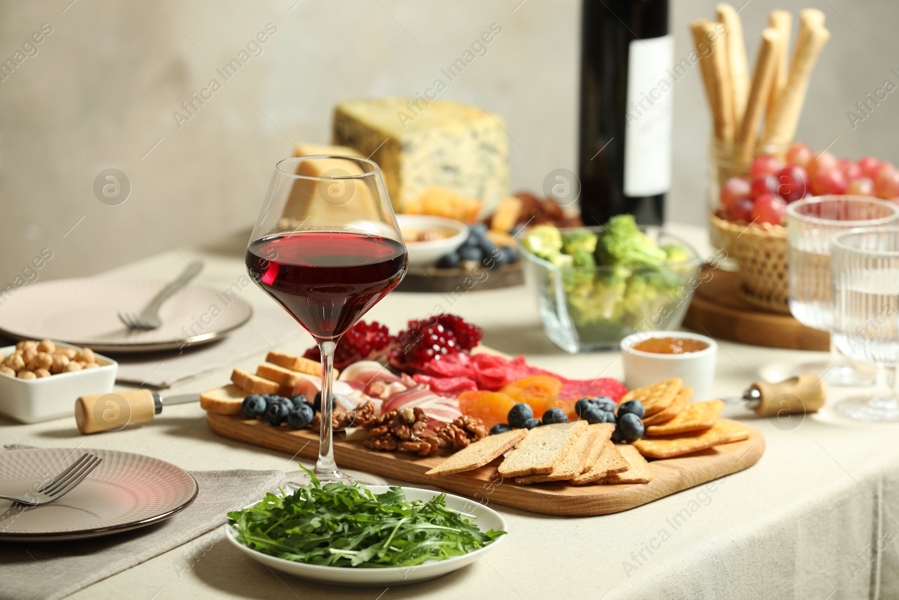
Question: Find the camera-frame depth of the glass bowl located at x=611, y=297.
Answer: 120.4 cm

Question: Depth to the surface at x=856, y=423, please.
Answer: 107.6 cm

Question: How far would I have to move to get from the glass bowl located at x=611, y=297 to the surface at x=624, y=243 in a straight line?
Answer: 4.7 cm

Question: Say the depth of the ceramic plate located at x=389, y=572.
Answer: 80.4 cm

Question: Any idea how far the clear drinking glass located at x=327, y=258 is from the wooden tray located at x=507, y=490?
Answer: 19.0 cm

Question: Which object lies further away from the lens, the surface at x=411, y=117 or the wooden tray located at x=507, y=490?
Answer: The surface at x=411, y=117

